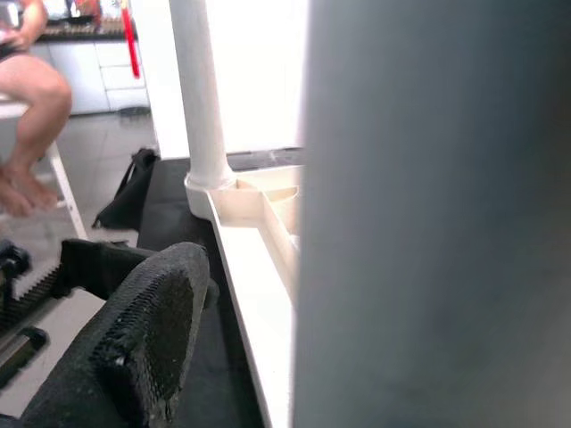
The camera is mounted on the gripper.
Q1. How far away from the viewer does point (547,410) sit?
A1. 6.4 cm

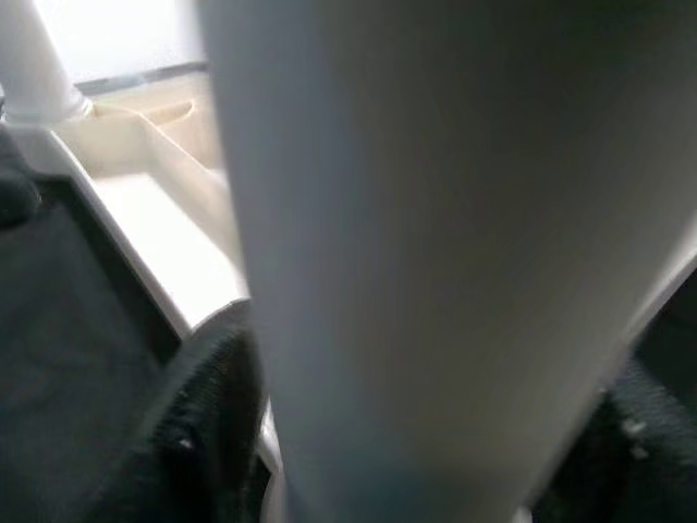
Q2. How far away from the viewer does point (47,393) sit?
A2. 18.9 cm

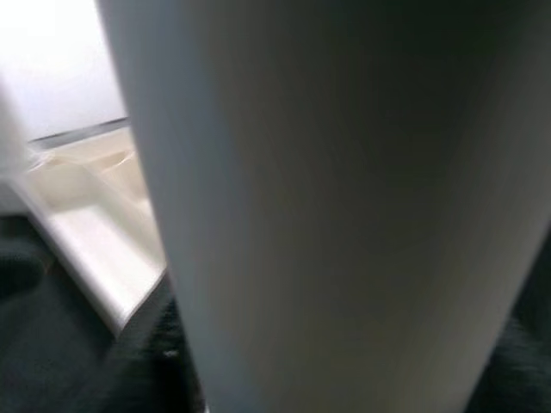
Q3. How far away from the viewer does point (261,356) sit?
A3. 6.1 cm

